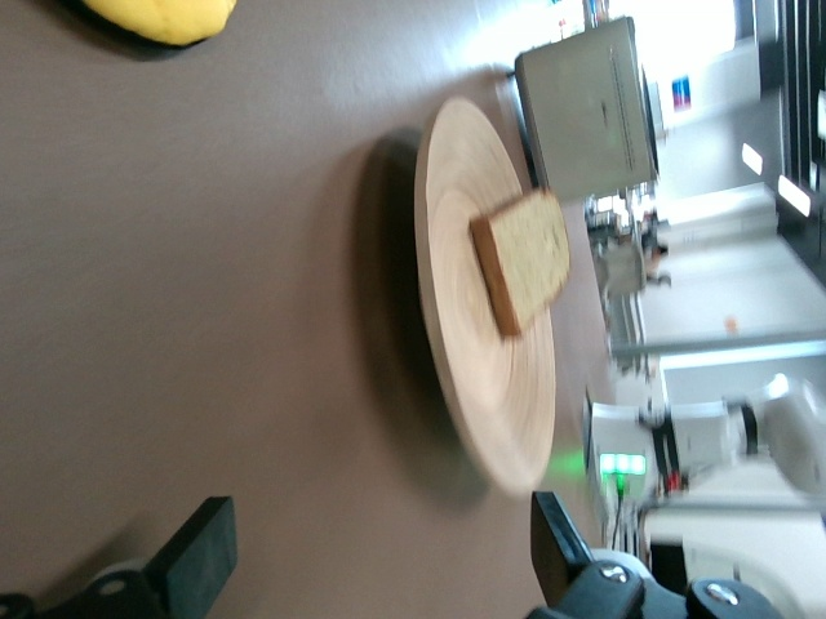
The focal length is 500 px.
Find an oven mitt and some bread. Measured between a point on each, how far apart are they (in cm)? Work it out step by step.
Oven mitt: at (171, 22), depth ≈ 16.3 cm
Bread: at (520, 241), depth ≈ 44.0 cm
Gap in the image plane ≈ 17.5 cm
Depth gap = 44.0 - 16.3 = 27.7 cm
Total distance = √(gap in the image plane² + depth gap²) = √(17.5² + 27.7²) = 32.8 cm
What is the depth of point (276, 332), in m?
0.21
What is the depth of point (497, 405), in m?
0.39
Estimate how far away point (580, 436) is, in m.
0.87
